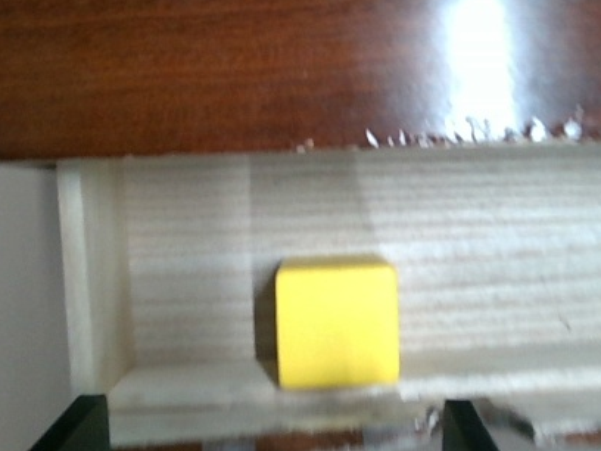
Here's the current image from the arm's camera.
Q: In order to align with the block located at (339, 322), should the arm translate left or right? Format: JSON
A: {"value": "right"}
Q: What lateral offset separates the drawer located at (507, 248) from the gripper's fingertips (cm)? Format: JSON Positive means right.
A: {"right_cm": 10.4}
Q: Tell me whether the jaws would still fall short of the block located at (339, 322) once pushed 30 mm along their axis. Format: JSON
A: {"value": true}
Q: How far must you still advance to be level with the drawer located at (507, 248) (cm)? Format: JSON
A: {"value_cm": 11.8}
